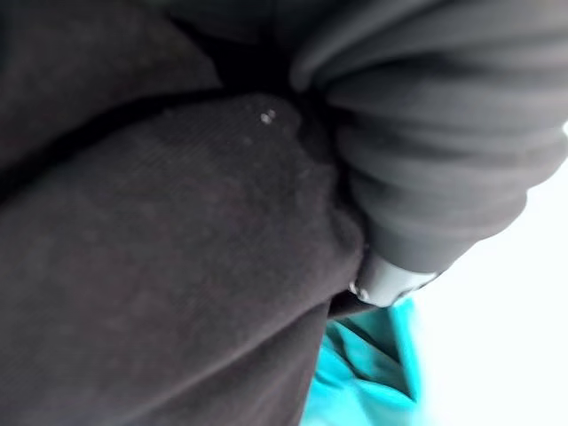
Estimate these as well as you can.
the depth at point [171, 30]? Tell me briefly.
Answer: Estimated at 64mm.
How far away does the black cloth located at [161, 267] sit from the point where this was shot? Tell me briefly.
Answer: It's about 57mm away.
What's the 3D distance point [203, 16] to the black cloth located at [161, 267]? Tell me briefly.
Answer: Around 60mm, point to point.
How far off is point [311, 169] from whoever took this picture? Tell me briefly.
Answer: Looks like 71mm.
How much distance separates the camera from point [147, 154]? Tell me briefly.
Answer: Roughly 58mm from the viewpoint.
